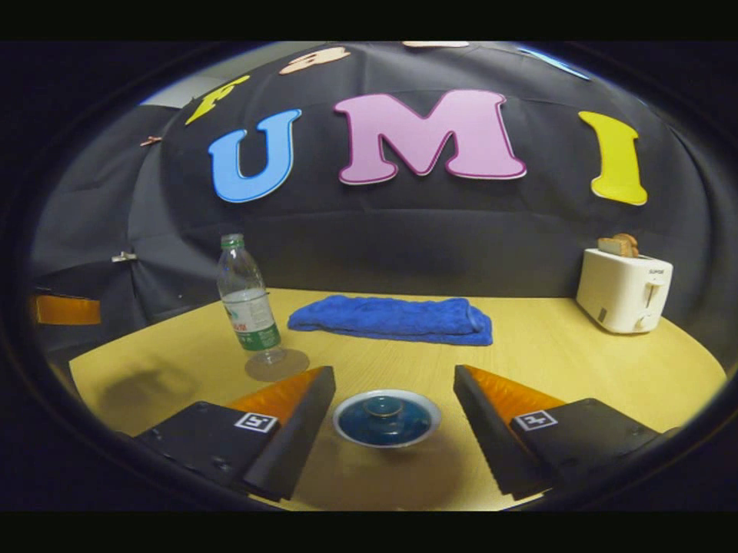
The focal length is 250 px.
Along the camera's viewing axis, pixel column 241, row 244 is 11.5 inches out.
Ranking pixel column 340, row 264 and pixel column 181, row 339 by depth, the farther comes out as pixel column 340, row 264.
Of pixel column 331, row 480 and pixel column 207, row 161, the one farther from the camera is pixel column 207, row 161.
Along the camera's viewing axis, pixel column 195, row 361 is 13.0 inches out.
The distance from the camera to pixel column 350, row 153 is 19.4 inches.
